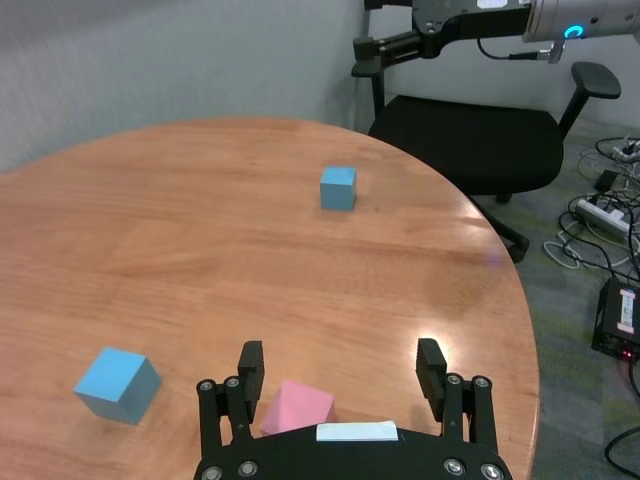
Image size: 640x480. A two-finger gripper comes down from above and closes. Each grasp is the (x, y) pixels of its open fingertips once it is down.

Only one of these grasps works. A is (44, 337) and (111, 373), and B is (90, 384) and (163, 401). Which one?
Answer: B

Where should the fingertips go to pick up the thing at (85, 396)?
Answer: [[66, 434], [178, 355]]

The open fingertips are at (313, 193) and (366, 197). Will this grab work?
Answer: Yes

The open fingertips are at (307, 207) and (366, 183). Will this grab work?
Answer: Yes

